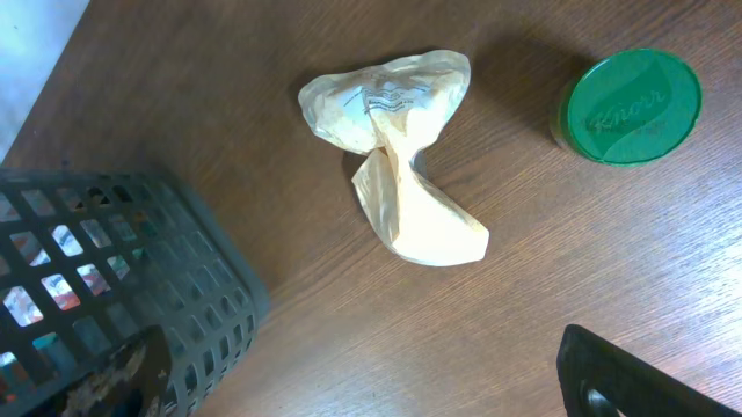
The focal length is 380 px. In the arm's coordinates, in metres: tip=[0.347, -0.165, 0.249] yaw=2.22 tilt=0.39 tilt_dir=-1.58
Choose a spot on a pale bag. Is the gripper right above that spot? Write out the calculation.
Pale bag: at (377, 109)
Where the gripper would land: (460, 193)
Offset right in the image ~ -0.054 m
Offset up in the image ~ 0.070 m
Image right, in the arm's axes = (cos(yaw), sin(yaw)) = (cos(2.22), sin(2.22)) = (-0.605, 0.797)
Image up, in the arm's axes = (-sin(yaw), cos(yaw)) = (-0.797, -0.605)
Move = offset right * image right + offset up * image up = -0.054 * (-0.605, 0.797) + 0.070 * (-0.797, -0.605) = (-0.023, -0.085) m
New position = tip + move = (0.347, -0.165) + (-0.023, -0.085) = (0.324, -0.250) m
Length of the move = sqrt((-0.023)**2 + (-0.085)**2) = 0.088 m
Lined up (within 0.02 m)? 0.088 >= 0.02, so no
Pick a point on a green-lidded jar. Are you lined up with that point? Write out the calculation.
Green-lidded jar: at (624, 117)
Where the gripper would land: (460, 193)
Offset right in the image ~ 0.098 m
Offset up in the image ~ 0.063 m
Image right, in the arm's axes = (cos(yaw), sin(yaw)) = (cos(2.22), sin(2.22)) = (-0.605, 0.797)
Image up, in the arm's axes = (-sin(yaw), cos(yaw)) = (-0.797, -0.605)
Move = offset right * image right + offset up * image up = 0.098 * (-0.605, 0.797) + 0.063 * (-0.797, -0.605) = (-0.110, 0.040) m
New position = tip + move = (0.347, -0.165) + (-0.110, 0.040) = (0.237, -0.125) m
Length of the move = sqrt((-0.110)**2 + 0.040**2) = 0.117 m
Lined up (within 0.02 m)? 0.117 >= 0.02, so no
